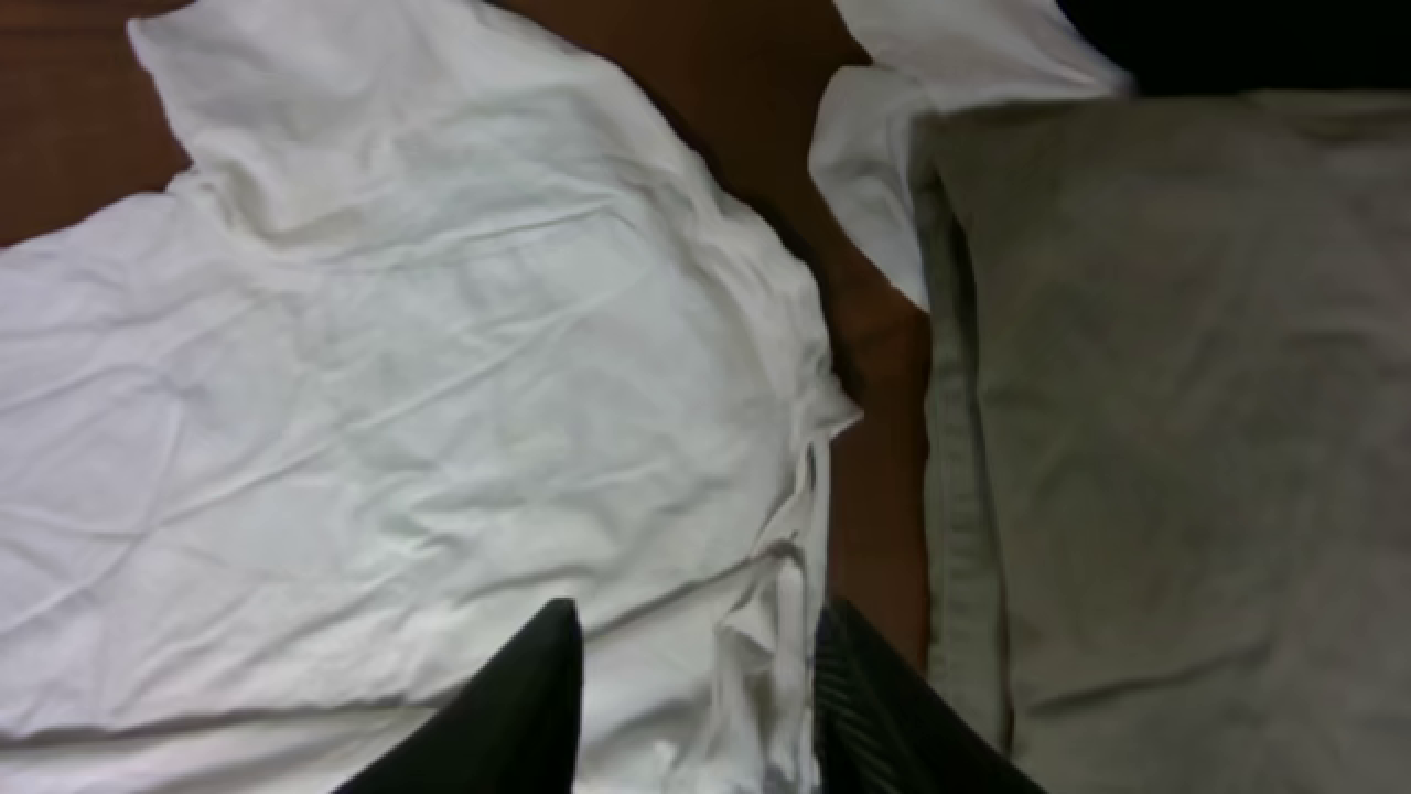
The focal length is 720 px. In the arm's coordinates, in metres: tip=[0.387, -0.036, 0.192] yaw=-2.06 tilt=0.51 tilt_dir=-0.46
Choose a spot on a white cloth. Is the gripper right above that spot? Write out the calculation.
White cloth: pixel (419, 389)
Spot straight below the gripper: (709, 519)
Error right in the image ~ -0.122 m
Error up in the image ~ 0.053 m
Image right, in the arm's axes = (cos(yaw), sin(yaw)) = (cos(-2.06), sin(-2.06)) = (-0.470, -0.883)
Image up, in the arm's axes = (-sin(yaw), cos(yaw)) = (0.883, -0.470)
Move = error right * image right + error up * image up = -0.122 * (-0.470, -0.883) + 0.053 * (0.883, -0.470) = (0.104, 0.083) m
Goal = tip + move = (0.387, -0.036) + (0.104, 0.083) = (0.491, 0.047) m
Distance to move = sqrt(0.104**2 + 0.083**2) = 0.133 m
Lined up (within 0.02 m)? 0.133 >= 0.02, so no
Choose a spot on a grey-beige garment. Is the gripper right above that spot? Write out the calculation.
Grey-beige garment: pixel (1169, 519)
Spot straight below the gripper: (709, 519)
Error right in the image ~ 0.152 m
Error up in the image ~ 0.006 m
Image right, in the arm's axes = (cos(yaw), sin(yaw)) = (cos(-2.06), sin(-2.06)) = (-0.470, -0.883)
Image up, in the arm's axes = (-sin(yaw), cos(yaw)) = (0.883, -0.470)
Move = error right * image right + error up * image up = 0.152 * (-0.470, -0.883) + 0.006 * (0.883, -0.470) = (-0.066, -0.137) m
Goal = tip + move = (0.387, -0.036) + (-0.066, -0.137) = (0.321, -0.173) m
Distance to move = sqrt((-0.066)**2 + (-0.137)**2) = 0.152 m
Lined up (within 0.02 m)? 0.152 >= 0.02, so no
